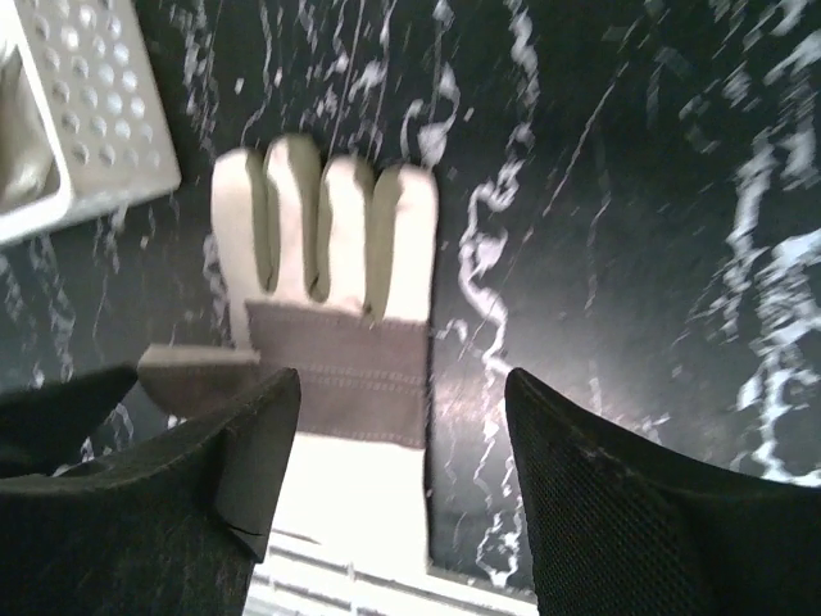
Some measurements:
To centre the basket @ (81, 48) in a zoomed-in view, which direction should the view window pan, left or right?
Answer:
Left.
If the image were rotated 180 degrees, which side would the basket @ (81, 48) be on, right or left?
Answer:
Right.
